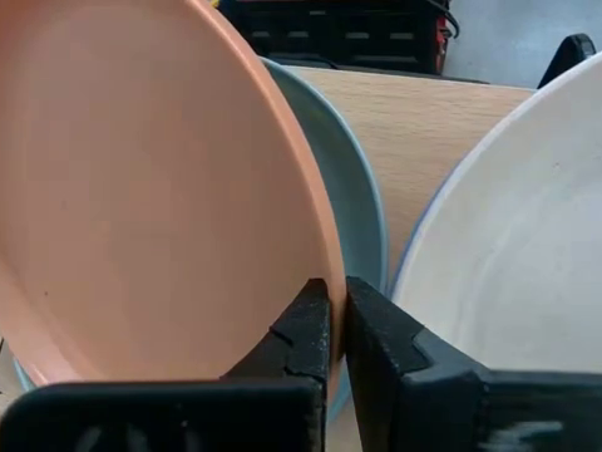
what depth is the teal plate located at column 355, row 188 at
That's 16.3 cm.
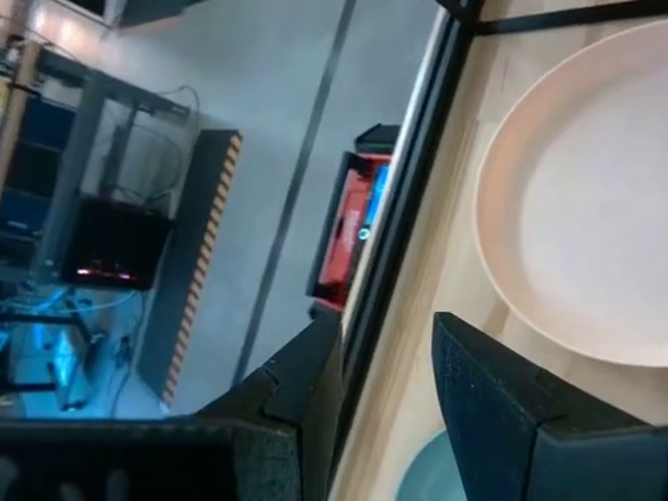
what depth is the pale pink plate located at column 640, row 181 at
That's 24.8 cm.
